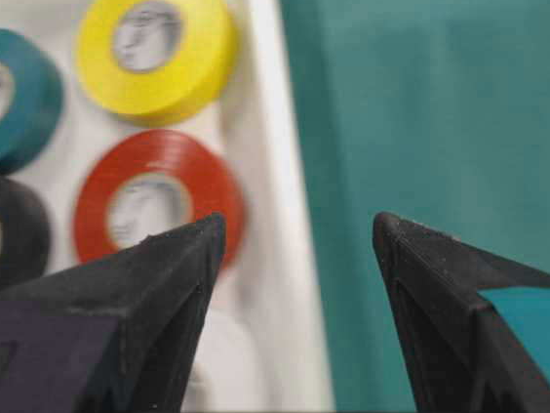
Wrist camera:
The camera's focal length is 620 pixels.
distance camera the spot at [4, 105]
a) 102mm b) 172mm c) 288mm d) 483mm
c) 288mm
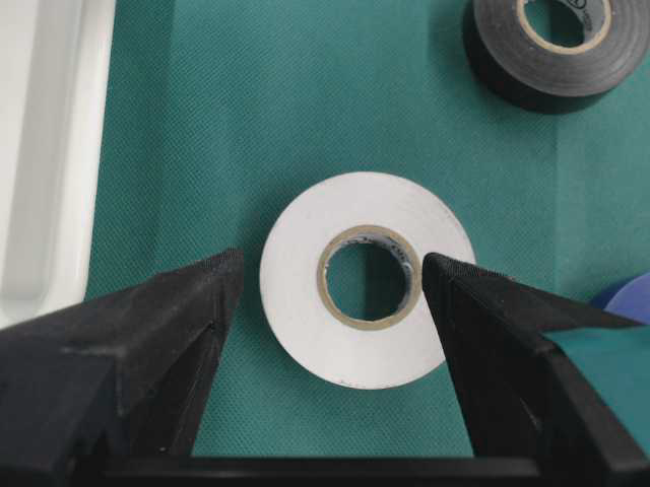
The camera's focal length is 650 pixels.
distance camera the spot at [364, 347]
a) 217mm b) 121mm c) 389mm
a) 217mm
